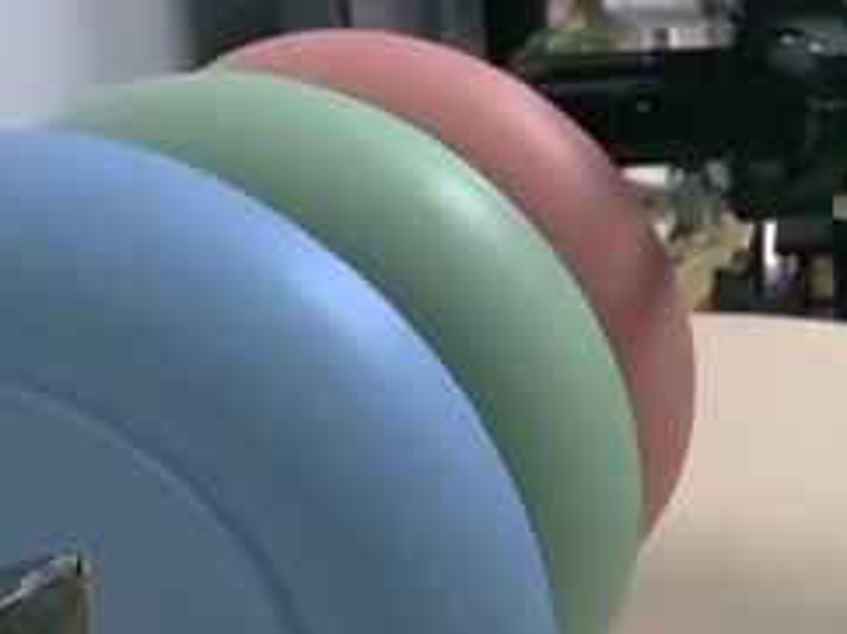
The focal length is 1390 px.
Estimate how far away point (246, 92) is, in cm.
29.4
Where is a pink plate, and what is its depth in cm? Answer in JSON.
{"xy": [467, 106], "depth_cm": 34.3}
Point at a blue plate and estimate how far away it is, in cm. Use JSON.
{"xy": [26, 345], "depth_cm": 22.8}
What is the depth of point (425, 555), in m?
0.232
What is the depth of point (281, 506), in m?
0.227
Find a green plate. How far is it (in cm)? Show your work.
Position in the image: (428, 232)
Endpoints: (205, 74), (636, 553)
Apparent size = √((636 − 205)² + (553 − 74)²) = 644 px
Physical size ≈ 14.3 cm
Depth = focal length × physical size ÷ apparent size = 1390 × 14.3 ÷ 644 = 30.9 cm
